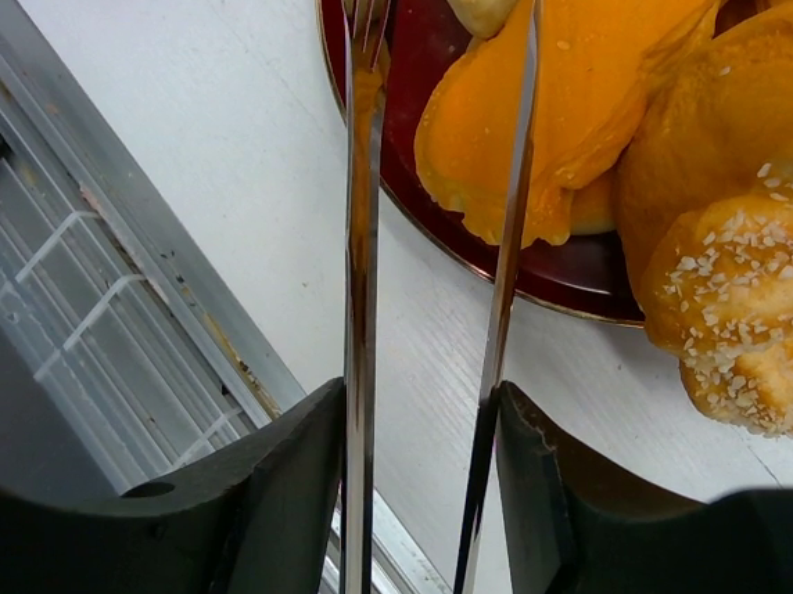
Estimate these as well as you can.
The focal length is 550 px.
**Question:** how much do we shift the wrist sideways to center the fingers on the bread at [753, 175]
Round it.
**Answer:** Right by 0.08 m

